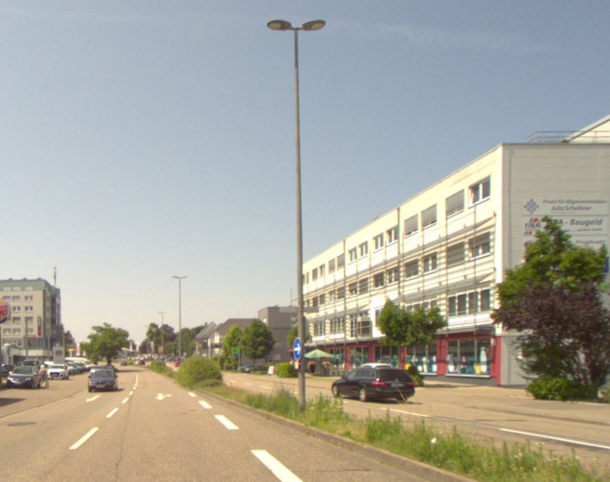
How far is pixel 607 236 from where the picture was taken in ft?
120

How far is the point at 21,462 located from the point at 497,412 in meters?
16.2

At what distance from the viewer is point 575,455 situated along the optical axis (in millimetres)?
10205

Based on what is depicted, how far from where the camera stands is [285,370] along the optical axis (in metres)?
51.9

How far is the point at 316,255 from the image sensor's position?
6442cm

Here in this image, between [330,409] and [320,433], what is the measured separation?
2.31m

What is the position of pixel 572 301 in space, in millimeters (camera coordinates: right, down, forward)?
(8480, 2316, 19976)

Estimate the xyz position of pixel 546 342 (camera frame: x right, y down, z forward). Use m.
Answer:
(9.23, 4.35, 23.24)

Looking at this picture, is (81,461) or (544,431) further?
(544,431)

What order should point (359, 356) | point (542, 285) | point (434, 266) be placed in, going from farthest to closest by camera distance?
point (359, 356), point (434, 266), point (542, 285)

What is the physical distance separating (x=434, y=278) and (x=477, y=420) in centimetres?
2491

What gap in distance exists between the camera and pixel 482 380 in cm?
3450

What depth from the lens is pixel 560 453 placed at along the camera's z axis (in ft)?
33.5

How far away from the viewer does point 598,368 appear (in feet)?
68.4

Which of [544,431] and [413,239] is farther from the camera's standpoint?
[413,239]

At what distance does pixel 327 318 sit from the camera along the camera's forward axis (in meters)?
59.3

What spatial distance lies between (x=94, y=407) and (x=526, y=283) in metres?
17.4

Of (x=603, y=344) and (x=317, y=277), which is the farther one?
(x=317, y=277)

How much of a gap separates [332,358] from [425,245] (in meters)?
21.4

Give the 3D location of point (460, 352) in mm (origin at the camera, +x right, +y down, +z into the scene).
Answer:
(9806, 7635, 36626)

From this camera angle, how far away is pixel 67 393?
25779 mm

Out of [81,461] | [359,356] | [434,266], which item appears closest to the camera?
[81,461]

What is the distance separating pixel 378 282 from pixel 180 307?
720 inches
